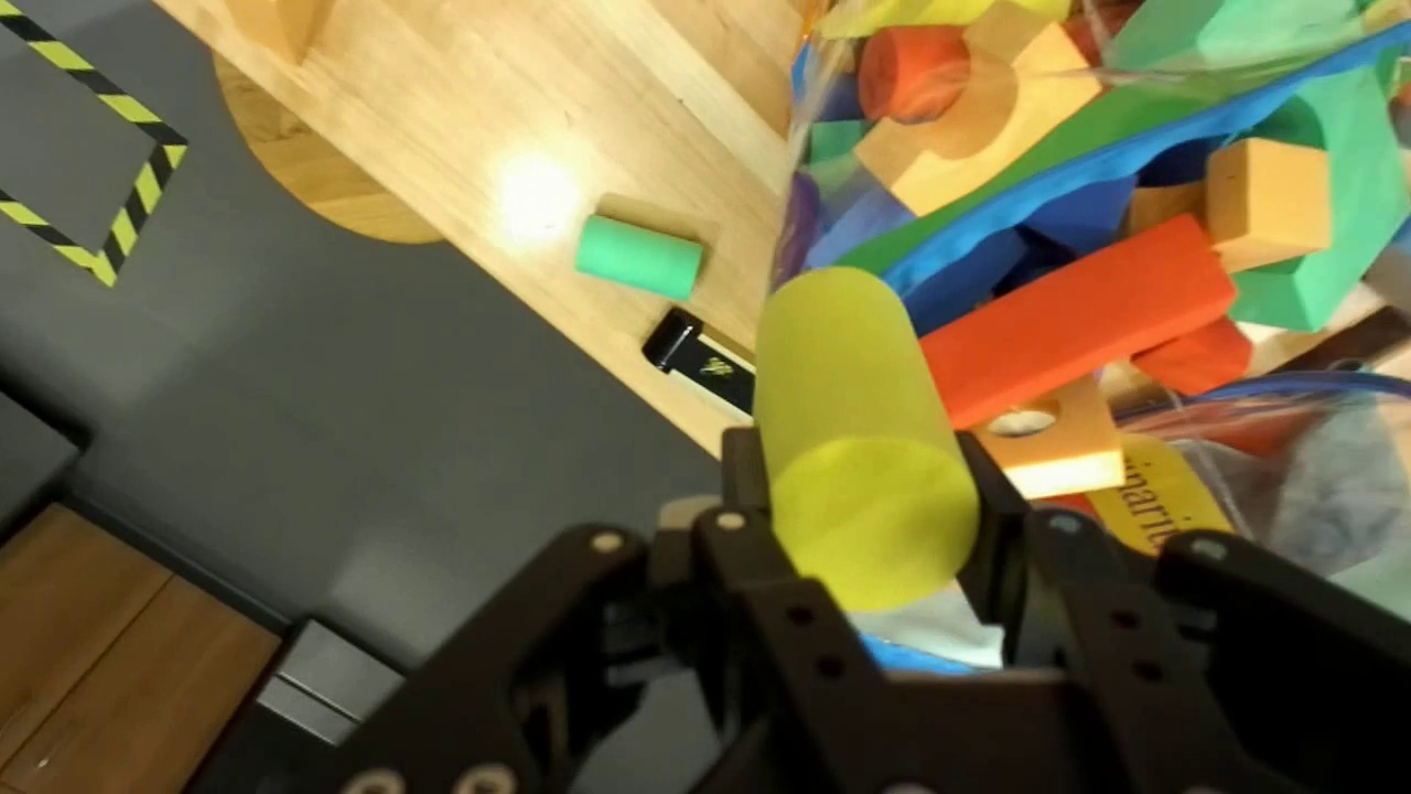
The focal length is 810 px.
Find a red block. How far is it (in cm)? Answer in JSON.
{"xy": [1133, 296], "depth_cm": 31.6}
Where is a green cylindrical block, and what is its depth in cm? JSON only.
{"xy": [648, 260], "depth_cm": 48.9}
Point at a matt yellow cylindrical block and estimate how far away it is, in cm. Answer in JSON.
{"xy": [874, 500], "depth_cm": 13.8}
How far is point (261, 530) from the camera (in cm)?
210.2
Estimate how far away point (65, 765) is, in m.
1.649
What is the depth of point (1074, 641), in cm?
9.3
